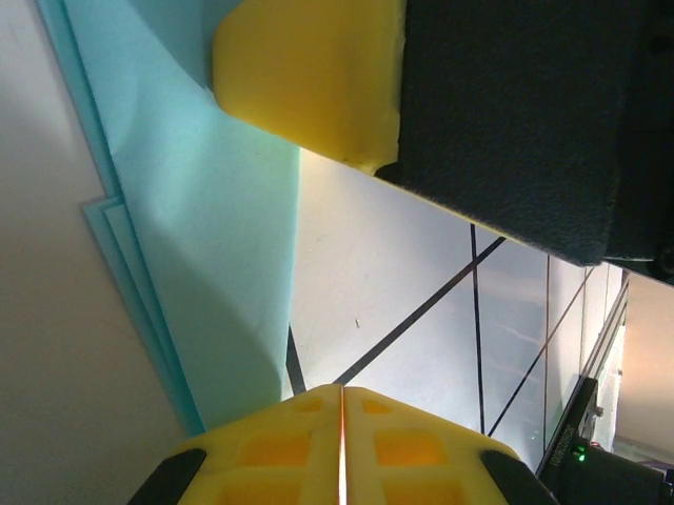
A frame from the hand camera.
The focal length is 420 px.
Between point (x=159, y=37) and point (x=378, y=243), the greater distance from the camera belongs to point (x=378, y=243).
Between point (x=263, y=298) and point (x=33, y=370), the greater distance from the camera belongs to point (x=263, y=298).
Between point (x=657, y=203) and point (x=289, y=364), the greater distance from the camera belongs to point (x=289, y=364).
